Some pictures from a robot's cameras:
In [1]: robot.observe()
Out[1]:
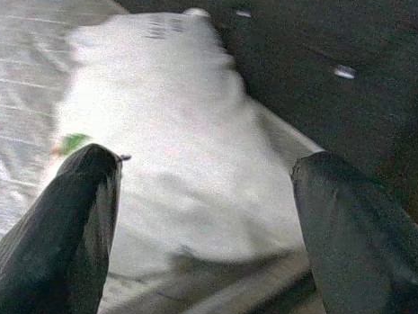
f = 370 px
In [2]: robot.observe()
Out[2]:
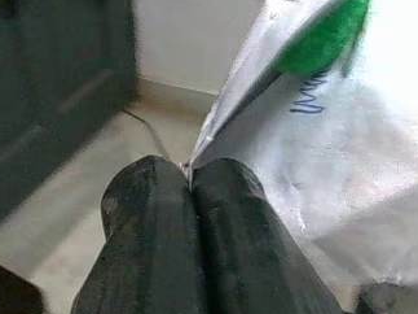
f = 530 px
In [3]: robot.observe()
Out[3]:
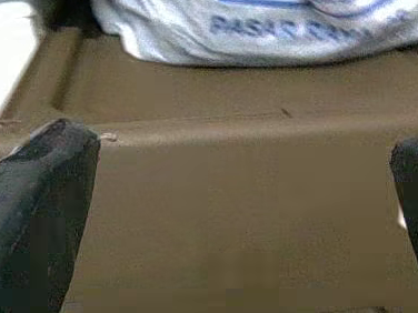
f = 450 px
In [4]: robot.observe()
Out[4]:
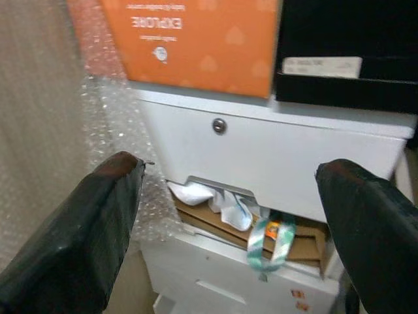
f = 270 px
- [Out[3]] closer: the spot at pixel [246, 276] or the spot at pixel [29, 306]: the spot at pixel [29, 306]
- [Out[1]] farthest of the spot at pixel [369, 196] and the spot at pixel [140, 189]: the spot at pixel [140, 189]
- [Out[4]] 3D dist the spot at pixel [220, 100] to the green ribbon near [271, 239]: 0.250 metres
